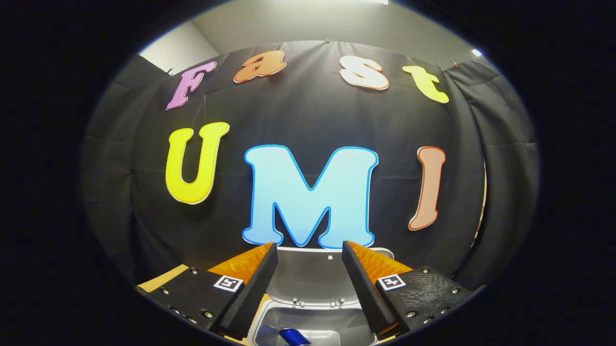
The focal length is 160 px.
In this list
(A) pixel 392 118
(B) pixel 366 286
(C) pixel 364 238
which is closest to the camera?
(B) pixel 366 286

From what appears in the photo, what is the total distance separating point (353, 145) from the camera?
1.234 ft

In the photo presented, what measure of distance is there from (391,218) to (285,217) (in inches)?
11.14

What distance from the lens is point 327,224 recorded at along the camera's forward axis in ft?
1.137

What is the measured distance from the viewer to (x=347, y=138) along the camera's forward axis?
1.246ft

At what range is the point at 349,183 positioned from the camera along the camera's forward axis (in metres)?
0.363

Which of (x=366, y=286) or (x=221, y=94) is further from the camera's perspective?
(x=221, y=94)

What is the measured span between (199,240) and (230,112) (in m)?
0.497

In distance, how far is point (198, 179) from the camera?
1.229 feet

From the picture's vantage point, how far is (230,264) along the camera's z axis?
3.53 inches

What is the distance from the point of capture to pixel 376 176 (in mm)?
369

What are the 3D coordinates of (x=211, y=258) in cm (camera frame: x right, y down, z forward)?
(-34.6, 32.5, 38.9)

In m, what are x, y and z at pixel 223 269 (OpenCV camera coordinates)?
(-0.063, 0.076, 0.080)

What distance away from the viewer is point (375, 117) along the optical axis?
1.261 feet

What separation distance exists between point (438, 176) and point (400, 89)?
1.201 ft

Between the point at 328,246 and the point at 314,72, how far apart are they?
1.986 feet

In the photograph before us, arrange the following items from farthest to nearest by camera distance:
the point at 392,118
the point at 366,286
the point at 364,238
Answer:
1. the point at 392,118
2. the point at 364,238
3. the point at 366,286

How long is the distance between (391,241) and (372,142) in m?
0.328

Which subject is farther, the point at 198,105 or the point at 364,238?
the point at 198,105

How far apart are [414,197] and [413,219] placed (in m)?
0.078

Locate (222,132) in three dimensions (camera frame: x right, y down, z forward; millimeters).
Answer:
(-260, -152, 395)

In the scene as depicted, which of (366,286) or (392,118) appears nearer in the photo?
(366,286)

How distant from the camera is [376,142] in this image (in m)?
0.375
